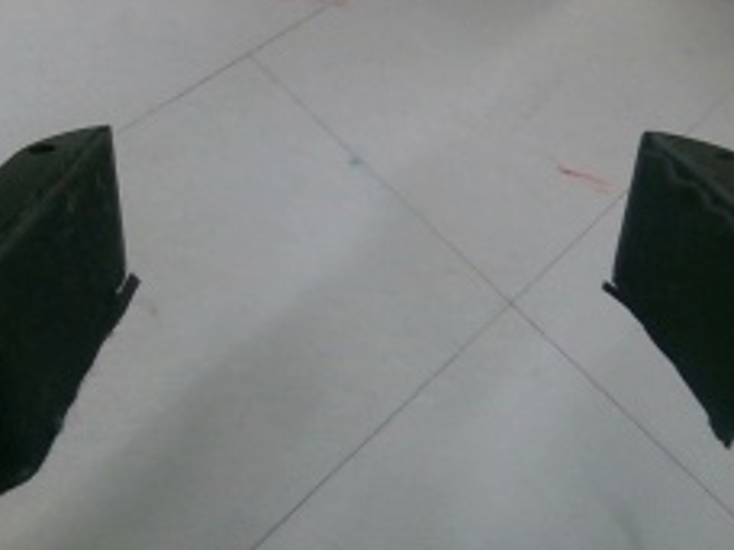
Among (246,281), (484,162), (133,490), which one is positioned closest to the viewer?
(133,490)

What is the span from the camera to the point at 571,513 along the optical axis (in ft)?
0.462

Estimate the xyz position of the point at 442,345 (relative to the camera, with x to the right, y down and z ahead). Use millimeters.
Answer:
(16, 15, 152)

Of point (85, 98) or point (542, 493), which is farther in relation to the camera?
point (85, 98)

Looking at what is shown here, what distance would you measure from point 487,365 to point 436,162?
0.052 meters

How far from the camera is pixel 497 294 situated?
0.159 meters

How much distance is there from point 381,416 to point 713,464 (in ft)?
0.226

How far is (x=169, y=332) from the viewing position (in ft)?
0.472

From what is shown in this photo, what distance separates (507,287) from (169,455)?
0.265 ft

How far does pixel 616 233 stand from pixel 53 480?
0.440 feet

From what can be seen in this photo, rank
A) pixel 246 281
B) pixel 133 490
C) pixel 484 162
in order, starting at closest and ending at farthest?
1. pixel 133 490
2. pixel 246 281
3. pixel 484 162

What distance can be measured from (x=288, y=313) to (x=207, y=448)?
0.106 feet

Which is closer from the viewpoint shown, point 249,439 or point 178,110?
point 249,439

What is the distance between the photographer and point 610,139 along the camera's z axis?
0.601 ft

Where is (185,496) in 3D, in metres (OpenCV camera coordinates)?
(-0.034, 0.041, 0.131)

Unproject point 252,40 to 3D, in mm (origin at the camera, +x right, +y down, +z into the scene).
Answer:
(-30, -62, 181)

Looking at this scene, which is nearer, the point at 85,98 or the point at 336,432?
the point at 336,432

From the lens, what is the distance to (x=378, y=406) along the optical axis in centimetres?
14.4

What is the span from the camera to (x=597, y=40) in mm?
198

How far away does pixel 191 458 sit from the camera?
13.4 centimetres

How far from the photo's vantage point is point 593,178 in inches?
6.96

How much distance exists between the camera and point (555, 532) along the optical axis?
13.9 cm

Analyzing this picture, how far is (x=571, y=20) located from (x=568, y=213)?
66 mm
